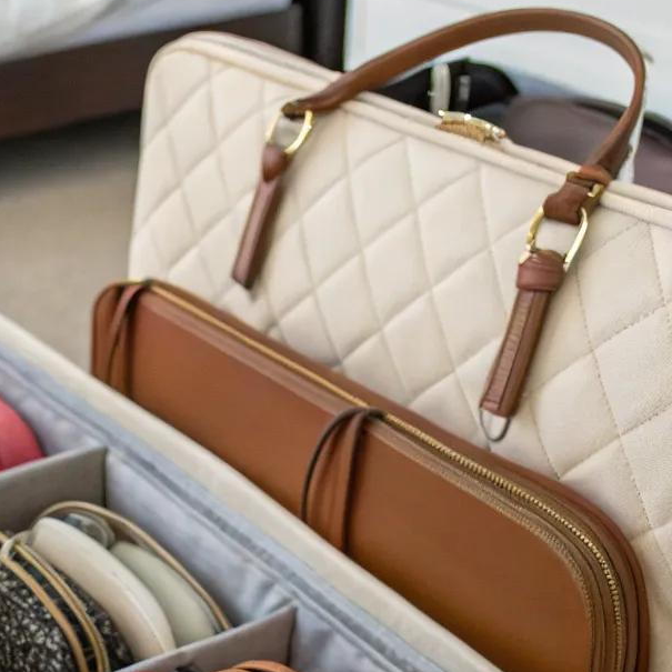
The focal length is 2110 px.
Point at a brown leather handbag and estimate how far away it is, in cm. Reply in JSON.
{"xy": [400, 501], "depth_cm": 125.7}
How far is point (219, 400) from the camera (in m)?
1.403
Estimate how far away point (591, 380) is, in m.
1.188
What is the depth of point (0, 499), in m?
1.374
